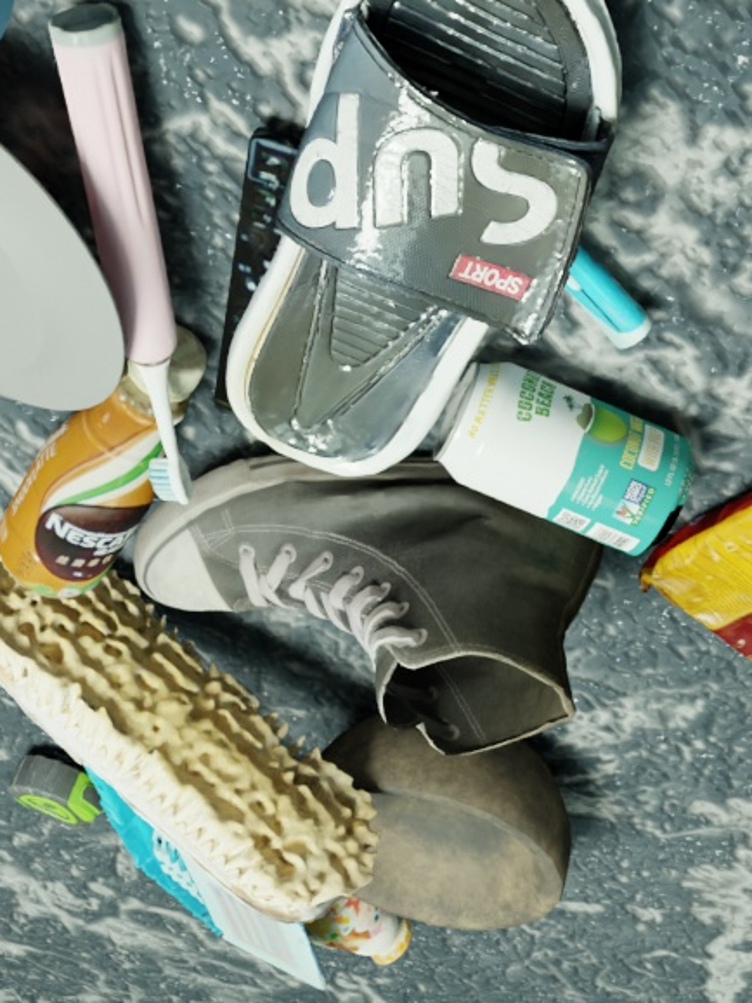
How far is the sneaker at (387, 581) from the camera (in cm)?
73.4
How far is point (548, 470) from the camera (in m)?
0.65
